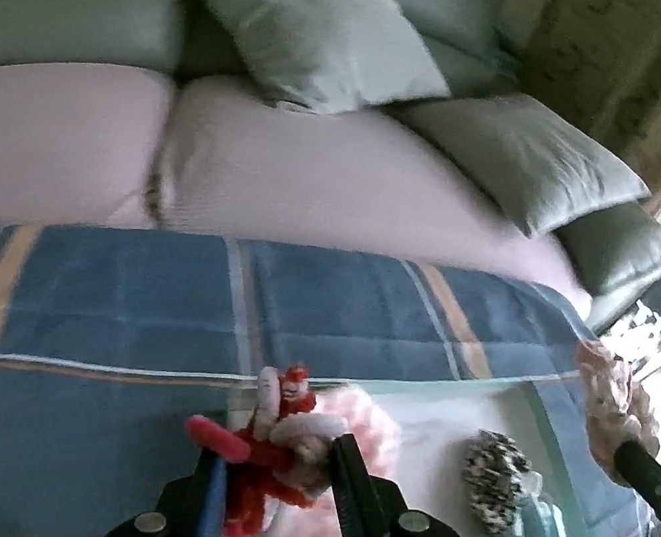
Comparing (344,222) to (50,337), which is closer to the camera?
(50,337)

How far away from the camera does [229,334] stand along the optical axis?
296 millimetres

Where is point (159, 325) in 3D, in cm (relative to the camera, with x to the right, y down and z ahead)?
(-12.6, 3.9, 27.9)

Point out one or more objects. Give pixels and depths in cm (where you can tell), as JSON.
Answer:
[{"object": "clear tray", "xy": [552, 437]}, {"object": "blue plaid blanket", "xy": [93, 298], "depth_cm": 27.2}]

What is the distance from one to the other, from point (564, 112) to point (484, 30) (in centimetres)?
40.6

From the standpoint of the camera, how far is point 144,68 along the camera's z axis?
0.699 metres

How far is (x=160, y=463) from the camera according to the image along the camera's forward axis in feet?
0.689

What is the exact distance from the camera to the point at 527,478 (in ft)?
0.853

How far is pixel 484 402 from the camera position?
33.8 centimetres

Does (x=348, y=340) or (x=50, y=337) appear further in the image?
(x=348, y=340)

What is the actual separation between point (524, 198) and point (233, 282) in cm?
48.5

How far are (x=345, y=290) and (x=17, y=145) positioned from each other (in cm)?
44.2

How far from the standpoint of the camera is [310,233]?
0.442 m

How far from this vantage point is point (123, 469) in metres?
0.198

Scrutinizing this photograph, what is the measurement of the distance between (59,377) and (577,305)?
0.779 meters

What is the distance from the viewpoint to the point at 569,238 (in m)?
0.711

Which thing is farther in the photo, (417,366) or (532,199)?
(532,199)

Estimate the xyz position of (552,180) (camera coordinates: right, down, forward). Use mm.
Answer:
(370, -159, 599)
